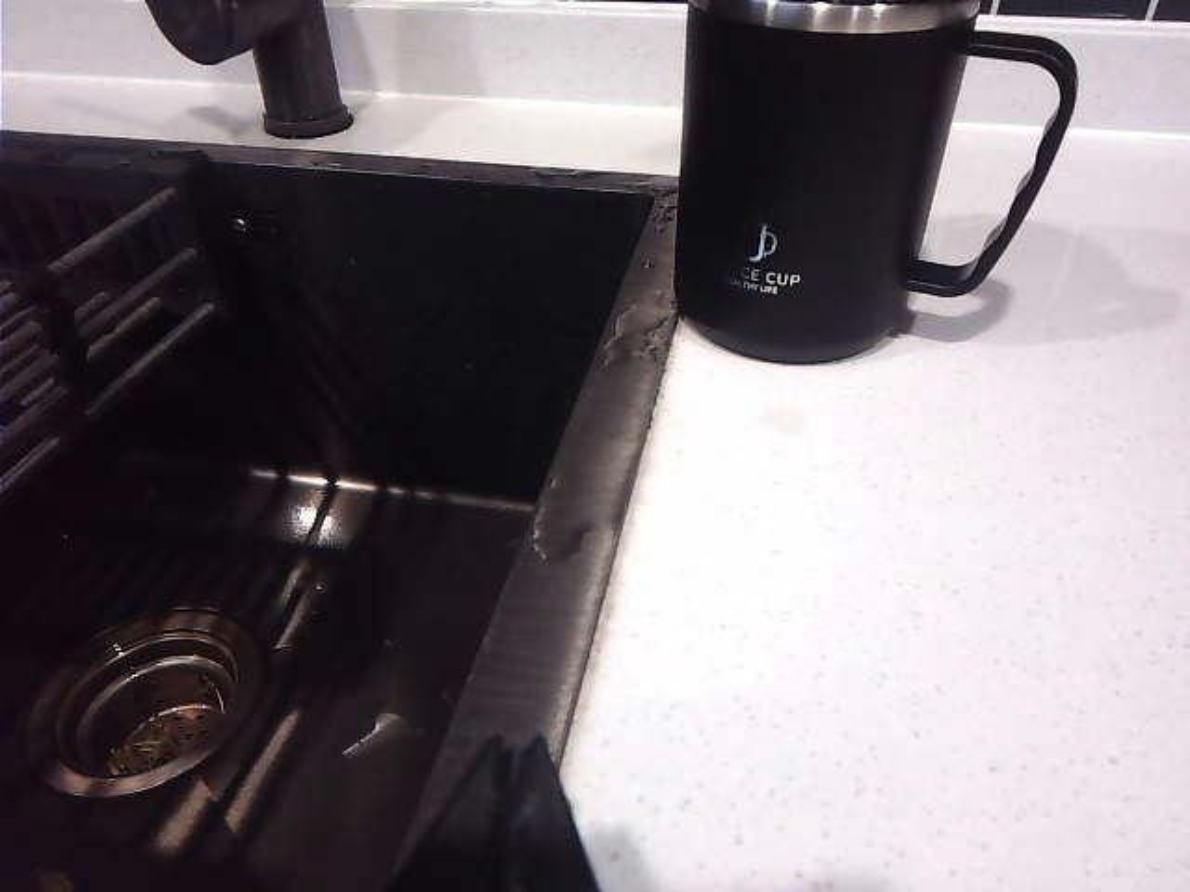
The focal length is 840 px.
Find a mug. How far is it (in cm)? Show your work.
Pixel: (820, 103)
Opposite edges: (681, 181), (1042, 181)
Size in pixels = 1042 - 681 = 361 px
Physical size ≈ 11.2 cm
Depth = focal length × physical size / size in pixels = 840 × 11.2 / 361 = 26.1 cm
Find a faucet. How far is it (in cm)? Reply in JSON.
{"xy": [287, 36], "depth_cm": 44.3}
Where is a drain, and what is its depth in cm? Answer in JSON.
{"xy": [158, 688], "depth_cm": 44.5}
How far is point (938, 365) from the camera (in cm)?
28.9
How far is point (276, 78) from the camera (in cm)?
45.7
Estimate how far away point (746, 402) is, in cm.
27.4
